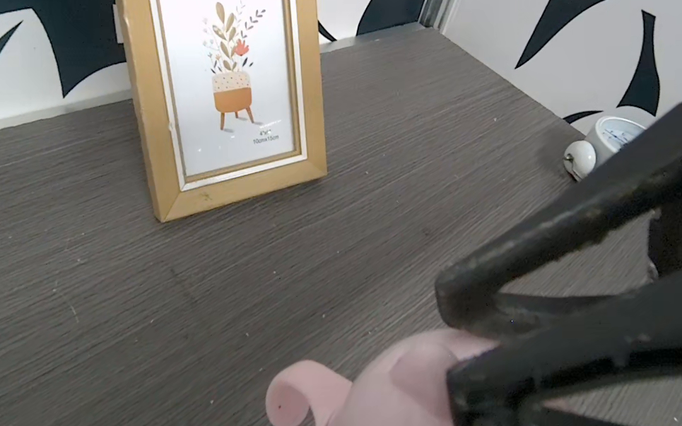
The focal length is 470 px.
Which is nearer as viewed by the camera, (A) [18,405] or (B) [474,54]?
(A) [18,405]

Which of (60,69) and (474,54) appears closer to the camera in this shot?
(60,69)

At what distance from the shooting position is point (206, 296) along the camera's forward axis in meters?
0.324

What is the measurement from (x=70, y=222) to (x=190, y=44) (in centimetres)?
14.7

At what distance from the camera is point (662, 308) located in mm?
81

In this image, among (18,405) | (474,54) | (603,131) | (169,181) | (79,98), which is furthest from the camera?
(474,54)

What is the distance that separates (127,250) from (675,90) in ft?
2.019

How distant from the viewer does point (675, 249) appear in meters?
0.115

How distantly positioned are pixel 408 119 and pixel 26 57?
37.4cm

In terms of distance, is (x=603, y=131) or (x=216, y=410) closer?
(x=216, y=410)

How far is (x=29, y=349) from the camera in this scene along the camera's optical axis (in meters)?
0.273

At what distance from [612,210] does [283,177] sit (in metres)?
0.307

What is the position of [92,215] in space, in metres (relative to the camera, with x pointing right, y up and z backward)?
(-0.183, -0.001, -0.343)

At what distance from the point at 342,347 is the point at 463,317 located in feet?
0.683

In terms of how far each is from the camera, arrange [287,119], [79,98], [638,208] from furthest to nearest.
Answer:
[79,98] > [287,119] > [638,208]

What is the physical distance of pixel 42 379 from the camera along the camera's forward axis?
10.42 inches

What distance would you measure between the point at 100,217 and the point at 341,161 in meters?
0.214

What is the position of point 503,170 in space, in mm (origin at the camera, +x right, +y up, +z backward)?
(173, 45, -510)

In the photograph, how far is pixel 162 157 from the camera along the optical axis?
33.0cm

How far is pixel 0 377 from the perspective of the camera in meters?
0.260

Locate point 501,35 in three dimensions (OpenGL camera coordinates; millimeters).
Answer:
(237, 249, -697)

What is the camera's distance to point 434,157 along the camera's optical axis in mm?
495

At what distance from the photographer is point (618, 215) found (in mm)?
110
